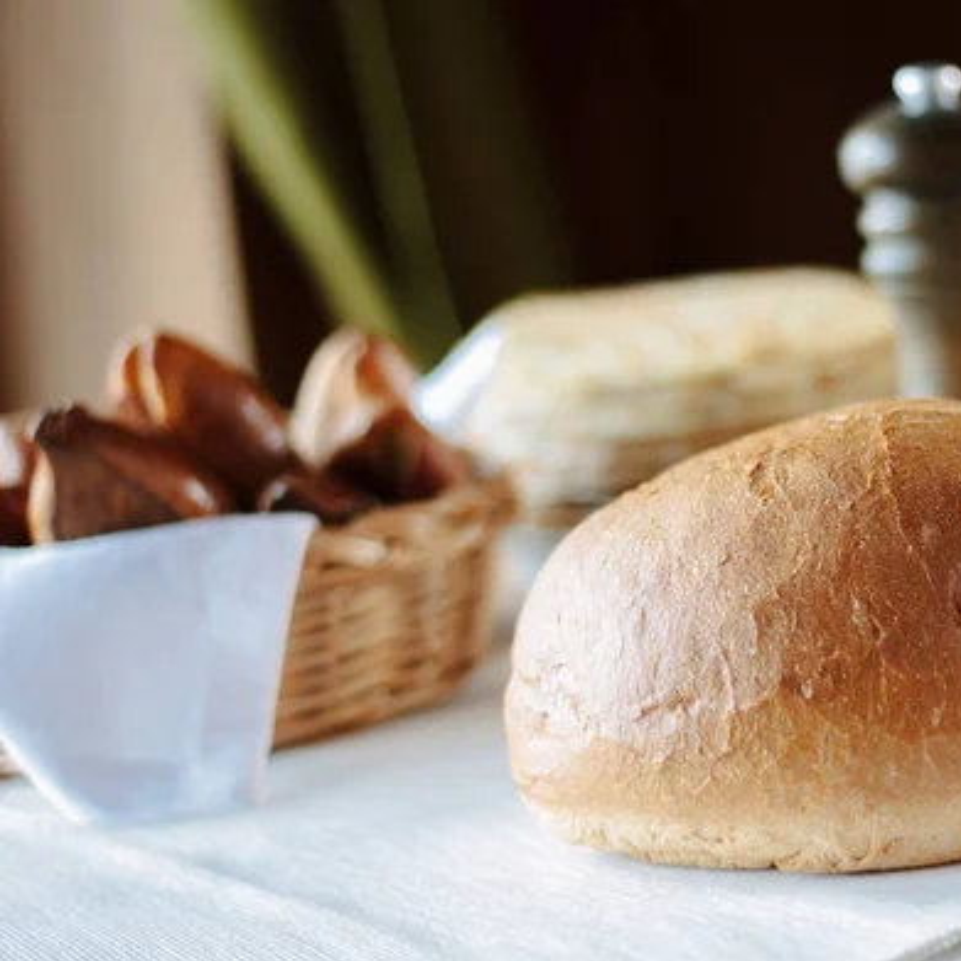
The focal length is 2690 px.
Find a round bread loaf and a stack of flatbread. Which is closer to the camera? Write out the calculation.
Round bread loaf: at (851, 647), depth ≈ 66.4 cm
Stack of flatbread: at (664, 377), depth ≈ 94.2 cm
Compare the depths: 66.4 < 94.2
Answer: round bread loaf
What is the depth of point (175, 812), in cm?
76.3
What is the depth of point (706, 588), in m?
0.677
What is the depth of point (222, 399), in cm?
82.2
